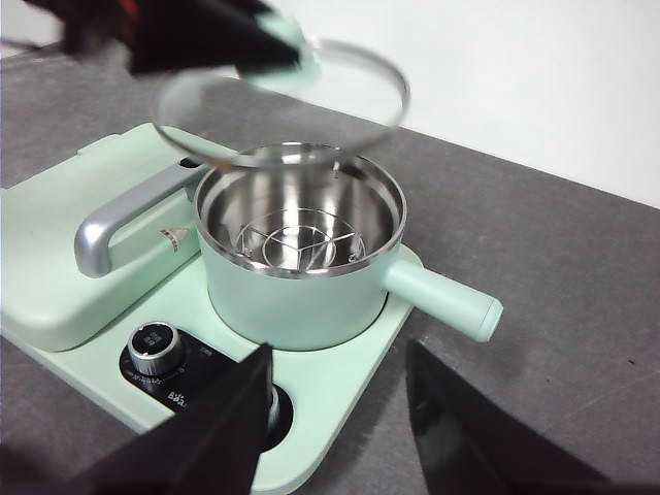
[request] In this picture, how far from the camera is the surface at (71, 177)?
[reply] Roughly 437 millimeters.
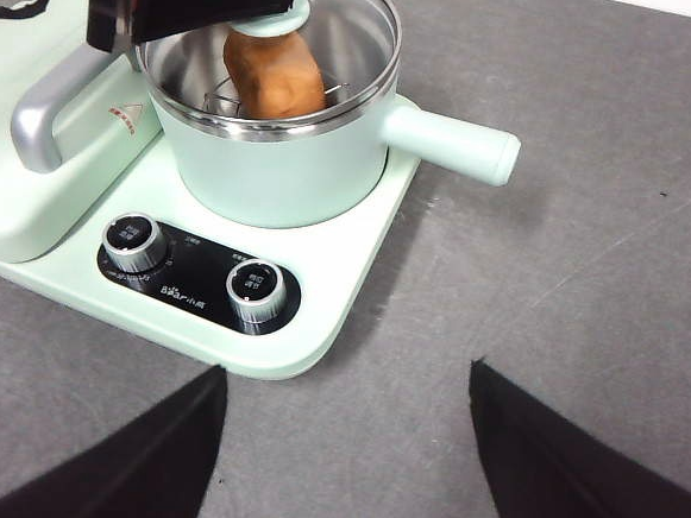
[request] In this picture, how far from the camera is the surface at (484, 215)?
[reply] Roughly 437 millimeters.
